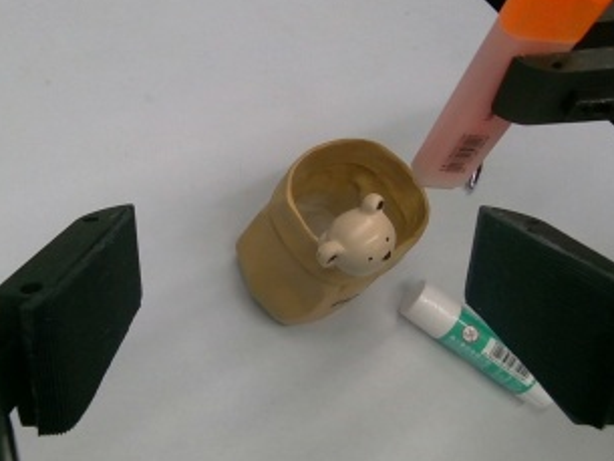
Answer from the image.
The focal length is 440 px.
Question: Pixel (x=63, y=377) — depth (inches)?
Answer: 2.6 in.

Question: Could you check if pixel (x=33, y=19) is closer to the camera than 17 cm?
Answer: No.

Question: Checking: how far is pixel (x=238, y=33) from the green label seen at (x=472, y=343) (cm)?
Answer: 28.8 cm.

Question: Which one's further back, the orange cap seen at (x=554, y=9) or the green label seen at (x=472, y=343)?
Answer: The green label.

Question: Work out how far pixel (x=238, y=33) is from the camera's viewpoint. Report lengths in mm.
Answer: 352 mm.

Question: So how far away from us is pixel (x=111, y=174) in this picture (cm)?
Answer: 25.7 cm.

